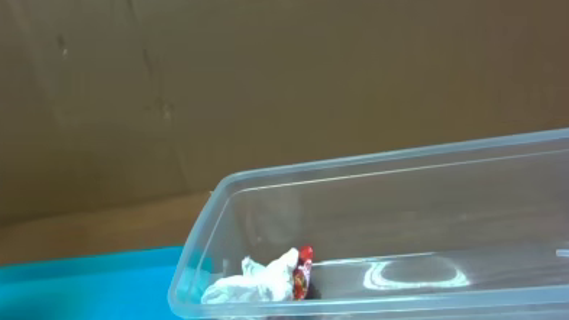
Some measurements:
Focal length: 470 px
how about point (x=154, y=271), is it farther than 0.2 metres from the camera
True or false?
True
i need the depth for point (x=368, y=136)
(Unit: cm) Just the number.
60.0
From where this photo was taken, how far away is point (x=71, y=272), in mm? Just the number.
485
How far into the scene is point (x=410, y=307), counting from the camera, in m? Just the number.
0.234
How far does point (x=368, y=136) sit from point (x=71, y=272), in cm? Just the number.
38.5
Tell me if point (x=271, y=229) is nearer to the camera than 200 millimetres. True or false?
False
